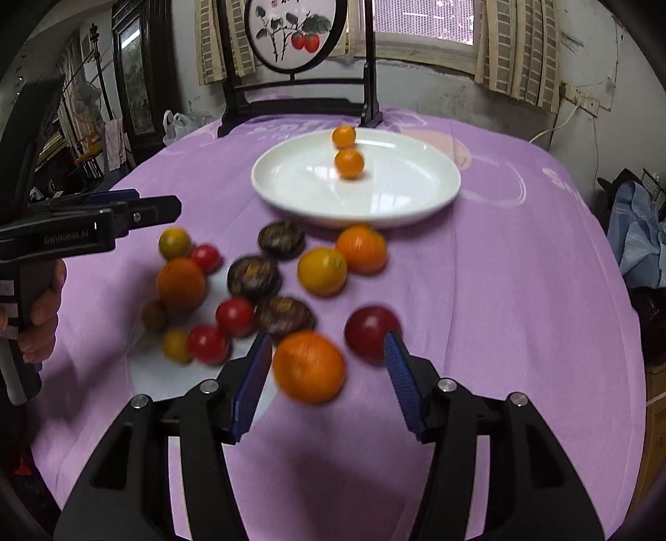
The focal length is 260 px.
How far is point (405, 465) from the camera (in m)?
0.116
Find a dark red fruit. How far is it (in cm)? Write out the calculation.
Position in the image: (369, 326)
Opposite edges: (356, 353), (387, 309)
Apparent size = sqrt((387 - 356)**2 + (353 - 309)**2) = 54 px
Real size ~ 3.4 cm
Distance = focal length * real size / apparent size = 260 * 3.4 / 54 = 16.4 cm
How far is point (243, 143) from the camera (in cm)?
43.1
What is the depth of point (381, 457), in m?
0.121
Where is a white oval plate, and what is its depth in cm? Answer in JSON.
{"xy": [408, 179], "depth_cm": 30.6}
